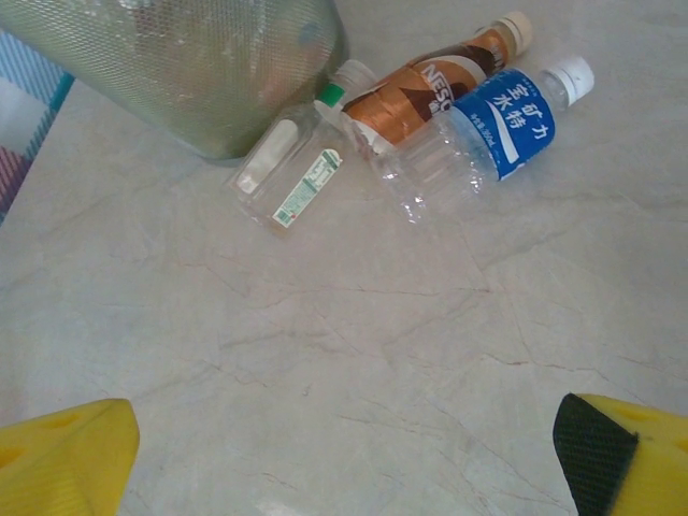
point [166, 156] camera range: 48.4 centimeters
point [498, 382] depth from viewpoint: 28.7 centimeters
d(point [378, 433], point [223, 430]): 13.7 centimeters
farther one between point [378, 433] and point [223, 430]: Point [223, 430]
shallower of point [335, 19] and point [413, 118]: Point [413, 118]
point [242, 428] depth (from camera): 34.9 centimeters
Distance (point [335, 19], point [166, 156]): 24.1 centimeters
